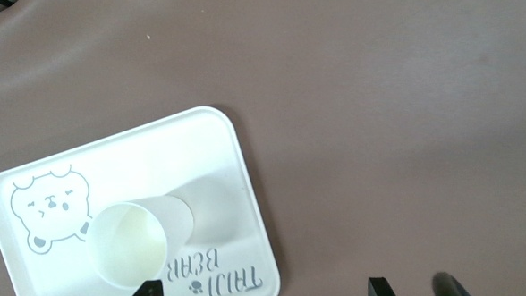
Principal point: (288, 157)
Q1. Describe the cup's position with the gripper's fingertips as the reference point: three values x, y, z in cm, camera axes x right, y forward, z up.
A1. -14.5, 18.5, -2.0

